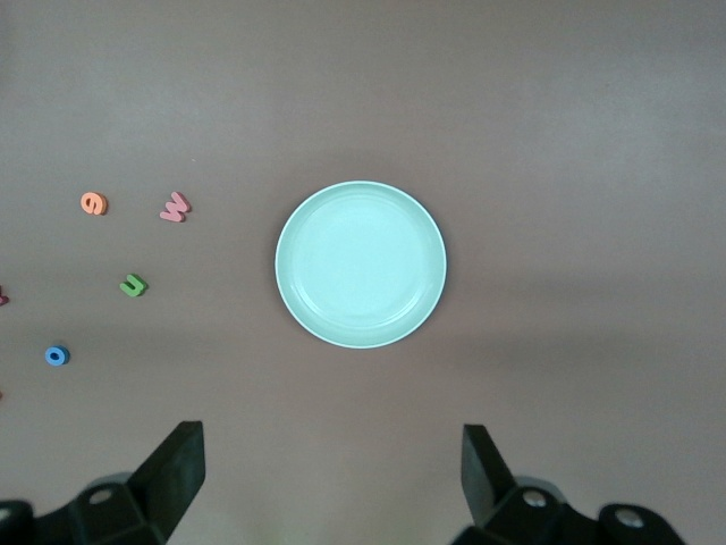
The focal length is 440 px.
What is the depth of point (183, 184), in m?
0.52
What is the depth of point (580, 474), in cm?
58.9
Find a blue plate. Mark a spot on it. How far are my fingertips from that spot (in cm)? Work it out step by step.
Where the fingertips would meet: pixel (336, 434), depth ≈ 16.4 cm
Blue plate: pixel (361, 254), depth ≈ 52.6 cm
Ahead = object depth - fingertip depth = 52.6 - 16.4 = 36.2 cm
Right of the fingertips ≈ 0.5 cm
Down from the fingertips ≈ -8.3 cm
Straight-line distance = √(ahead² + right² + down²) = √(36.2² + 0.5² + (-8.3)²) = 37.1 cm
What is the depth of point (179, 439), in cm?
13.3
